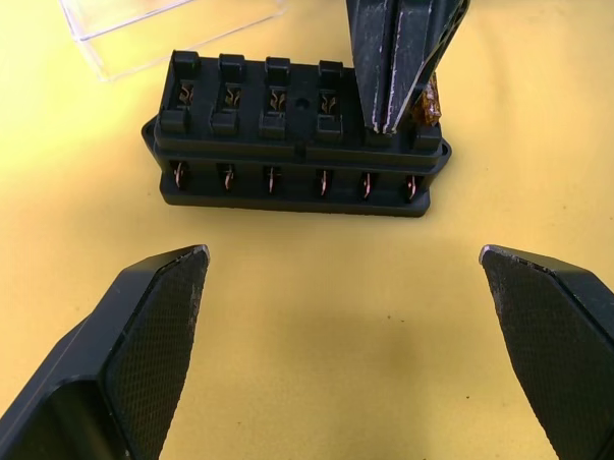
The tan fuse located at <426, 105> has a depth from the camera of 4.2 inches.
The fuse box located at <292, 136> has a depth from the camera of 4.4 inches.
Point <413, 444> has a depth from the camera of 4.1 inches.
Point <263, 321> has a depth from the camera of 4.7 inches.
